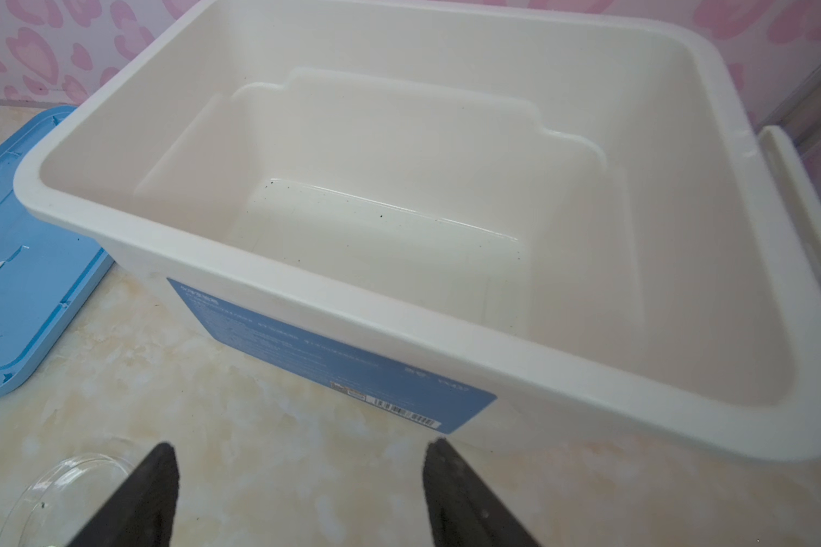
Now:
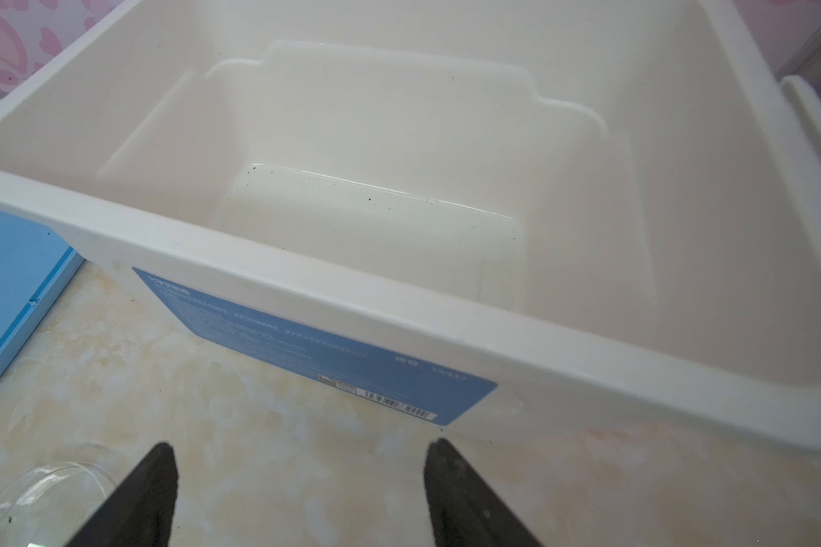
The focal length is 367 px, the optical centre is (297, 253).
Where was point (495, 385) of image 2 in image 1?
[494, 397]
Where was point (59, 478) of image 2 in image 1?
[88, 468]
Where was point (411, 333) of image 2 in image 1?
[421, 349]
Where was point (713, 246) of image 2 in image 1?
[692, 279]
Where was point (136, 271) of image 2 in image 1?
[170, 281]
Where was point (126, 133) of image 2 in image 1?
[160, 153]
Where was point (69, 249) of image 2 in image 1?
[99, 255]
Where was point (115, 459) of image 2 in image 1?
[140, 453]
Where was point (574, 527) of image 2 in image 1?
[568, 534]
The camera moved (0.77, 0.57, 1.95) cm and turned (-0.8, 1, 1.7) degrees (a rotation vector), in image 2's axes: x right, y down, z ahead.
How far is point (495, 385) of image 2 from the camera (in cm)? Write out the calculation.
Same point in image 1: (494, 397)
Lens distortion: small, but non-square pixels can throw off triangulation
Depth ≈ 14.5 cm
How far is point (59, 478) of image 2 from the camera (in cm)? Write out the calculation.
Same point in image 1: (88, 468)
Lens distortion: small, but non-square pixels can throw off triangulation
Depth ≈ 24.6 cm
